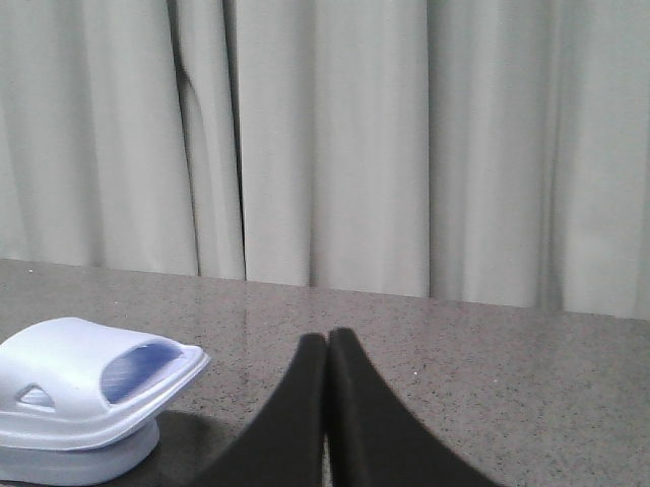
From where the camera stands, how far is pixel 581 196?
607 millimetres

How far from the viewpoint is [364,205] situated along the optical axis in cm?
67.8

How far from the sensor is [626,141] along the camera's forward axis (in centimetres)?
57.7

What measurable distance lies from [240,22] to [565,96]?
0.410 m

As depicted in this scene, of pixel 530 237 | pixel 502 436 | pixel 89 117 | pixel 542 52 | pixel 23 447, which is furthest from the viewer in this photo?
pixel 89 117

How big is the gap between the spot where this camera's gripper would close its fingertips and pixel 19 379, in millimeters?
263

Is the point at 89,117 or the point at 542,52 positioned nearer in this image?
the point at 542,52

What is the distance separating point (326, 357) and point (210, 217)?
65.2cm

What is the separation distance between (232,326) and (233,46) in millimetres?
369

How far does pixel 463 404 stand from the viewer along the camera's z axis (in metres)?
0.426

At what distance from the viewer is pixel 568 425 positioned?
0.399m

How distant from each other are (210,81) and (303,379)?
641 mm

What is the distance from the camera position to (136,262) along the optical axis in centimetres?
77.4

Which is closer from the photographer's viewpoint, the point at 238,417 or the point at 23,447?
the point at 23,447

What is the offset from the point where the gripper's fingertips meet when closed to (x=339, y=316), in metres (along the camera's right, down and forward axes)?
(0.013, 0.069, 0.486)

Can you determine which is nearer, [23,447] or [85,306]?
[23,447]

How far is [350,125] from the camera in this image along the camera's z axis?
66.8 cm

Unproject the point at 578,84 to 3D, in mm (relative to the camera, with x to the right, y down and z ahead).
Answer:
(291, -173, 585)

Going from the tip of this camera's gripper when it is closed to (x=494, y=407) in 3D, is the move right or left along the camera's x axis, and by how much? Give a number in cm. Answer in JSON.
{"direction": "right", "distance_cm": 13.8}

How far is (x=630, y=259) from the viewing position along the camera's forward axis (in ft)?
1.981

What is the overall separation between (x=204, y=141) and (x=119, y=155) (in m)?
0.153

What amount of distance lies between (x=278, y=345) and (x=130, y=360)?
209mm

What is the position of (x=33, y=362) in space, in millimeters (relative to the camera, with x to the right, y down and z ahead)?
(-177, 78, 300)

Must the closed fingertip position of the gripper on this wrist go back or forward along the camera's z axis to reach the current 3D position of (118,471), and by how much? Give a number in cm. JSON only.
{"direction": "forward", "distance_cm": 21.5}

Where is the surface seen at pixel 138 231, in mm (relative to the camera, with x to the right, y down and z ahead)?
(-290, -2, 761)

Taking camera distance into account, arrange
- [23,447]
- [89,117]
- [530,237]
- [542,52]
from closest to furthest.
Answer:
[23,447]
[542,52]
[530,237]
[89,117]

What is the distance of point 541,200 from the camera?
630mm
